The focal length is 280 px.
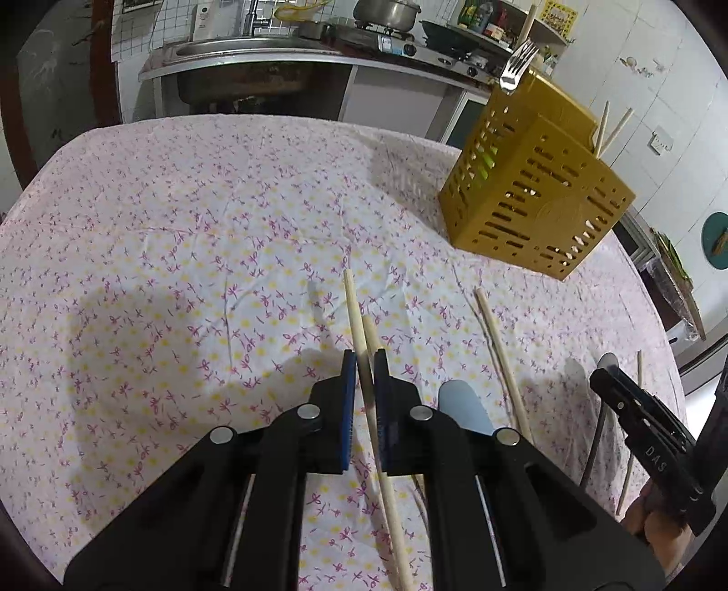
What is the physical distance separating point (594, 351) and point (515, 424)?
0.15m

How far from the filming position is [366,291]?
171 millimetres

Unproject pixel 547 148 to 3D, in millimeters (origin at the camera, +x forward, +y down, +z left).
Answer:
(141, -95, -123)

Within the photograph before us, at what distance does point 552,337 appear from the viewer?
0.647 feet

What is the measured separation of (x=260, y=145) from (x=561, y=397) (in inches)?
13.50

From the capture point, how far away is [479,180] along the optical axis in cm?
19.2

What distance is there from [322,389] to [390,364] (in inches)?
2.62

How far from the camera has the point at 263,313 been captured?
0.14 m

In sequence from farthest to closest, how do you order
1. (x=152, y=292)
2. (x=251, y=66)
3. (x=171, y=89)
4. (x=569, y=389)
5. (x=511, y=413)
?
(x=251, y=66) > (x=171, y=89) > (x=569, y=389) > (x=511, y=413) > (x=152, y=292)

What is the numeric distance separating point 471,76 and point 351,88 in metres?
0.67

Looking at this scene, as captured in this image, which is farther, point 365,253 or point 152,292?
point 365,253

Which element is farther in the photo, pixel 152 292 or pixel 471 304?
pixel 471 304

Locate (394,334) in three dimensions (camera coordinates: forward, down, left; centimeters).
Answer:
(16.0, 2.6, -1.8)

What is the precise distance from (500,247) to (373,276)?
122 mm

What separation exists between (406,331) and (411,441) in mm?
98

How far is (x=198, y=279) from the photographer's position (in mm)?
144

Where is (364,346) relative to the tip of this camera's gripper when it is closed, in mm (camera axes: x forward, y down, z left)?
(4, -8, -1)

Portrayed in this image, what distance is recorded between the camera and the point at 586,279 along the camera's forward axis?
27.1cm

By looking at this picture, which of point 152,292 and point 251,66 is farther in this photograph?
point 251,66

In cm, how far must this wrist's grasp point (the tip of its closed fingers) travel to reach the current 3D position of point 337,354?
1.9

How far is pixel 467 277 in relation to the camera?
0.20m

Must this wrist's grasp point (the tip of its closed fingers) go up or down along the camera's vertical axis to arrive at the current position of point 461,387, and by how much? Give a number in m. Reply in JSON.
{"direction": "down", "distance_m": 0.023}

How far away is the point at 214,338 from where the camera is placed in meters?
0.13

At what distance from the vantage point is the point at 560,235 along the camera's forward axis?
20.2cm

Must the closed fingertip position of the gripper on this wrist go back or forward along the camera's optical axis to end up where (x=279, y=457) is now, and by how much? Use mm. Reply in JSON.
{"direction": "back", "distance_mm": 75}

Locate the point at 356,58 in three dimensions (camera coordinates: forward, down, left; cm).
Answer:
(62.2, -68.4, 2.2)

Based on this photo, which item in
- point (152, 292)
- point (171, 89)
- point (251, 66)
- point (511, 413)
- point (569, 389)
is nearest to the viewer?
point (152, 292)
